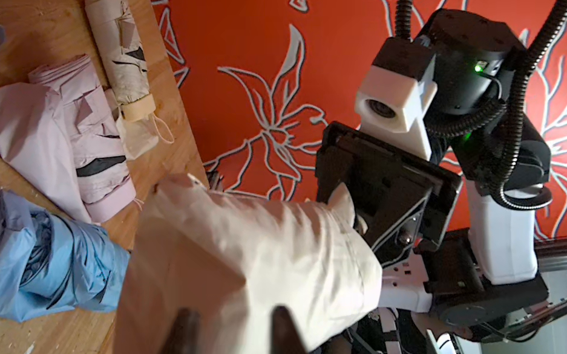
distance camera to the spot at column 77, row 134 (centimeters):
36.5
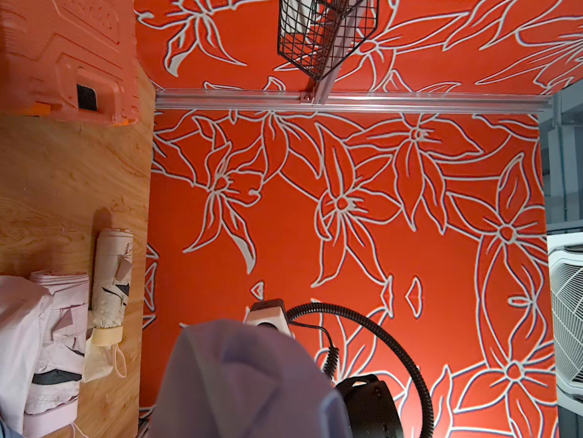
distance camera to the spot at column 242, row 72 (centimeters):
73.6
